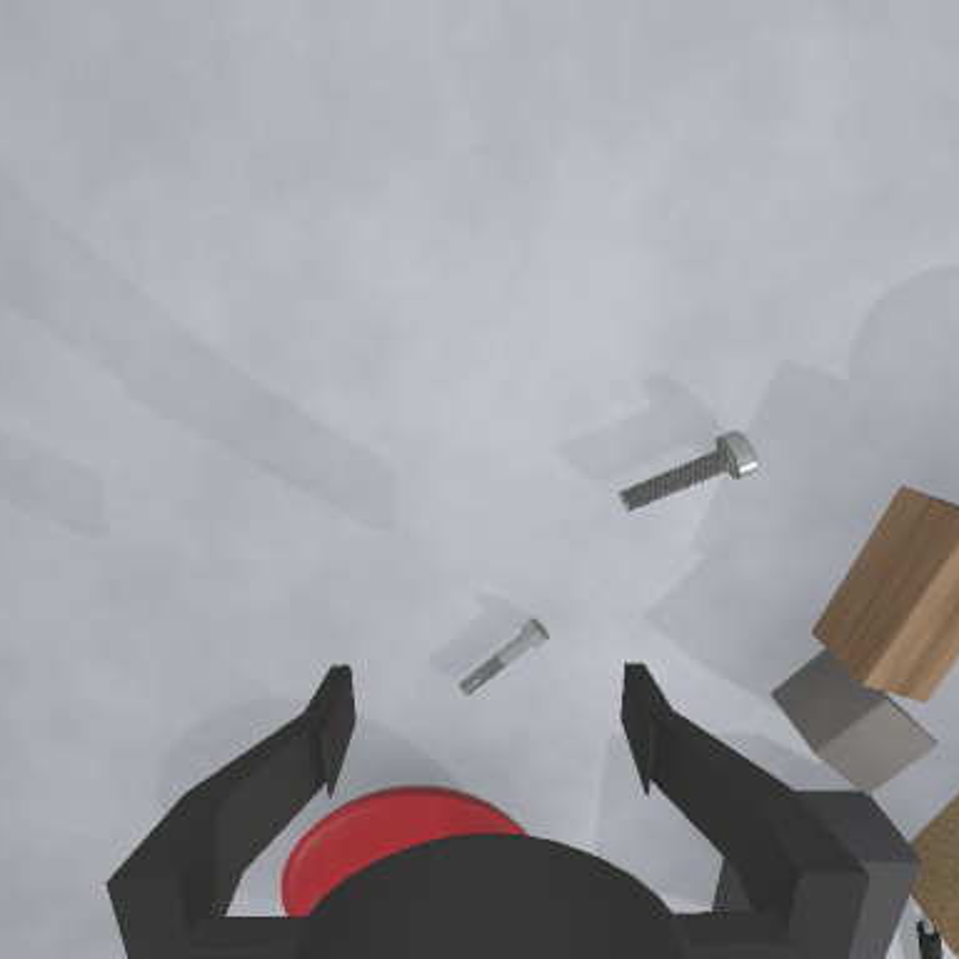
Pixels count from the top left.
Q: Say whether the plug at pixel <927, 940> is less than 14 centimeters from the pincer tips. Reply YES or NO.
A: NO
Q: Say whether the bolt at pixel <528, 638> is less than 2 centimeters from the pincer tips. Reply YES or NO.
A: NO
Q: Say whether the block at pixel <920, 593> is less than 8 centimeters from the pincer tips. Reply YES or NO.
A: NO
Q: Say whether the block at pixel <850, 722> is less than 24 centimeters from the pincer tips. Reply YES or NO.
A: YES
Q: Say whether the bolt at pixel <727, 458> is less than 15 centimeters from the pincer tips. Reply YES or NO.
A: YES
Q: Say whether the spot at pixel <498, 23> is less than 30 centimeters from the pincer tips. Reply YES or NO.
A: YES
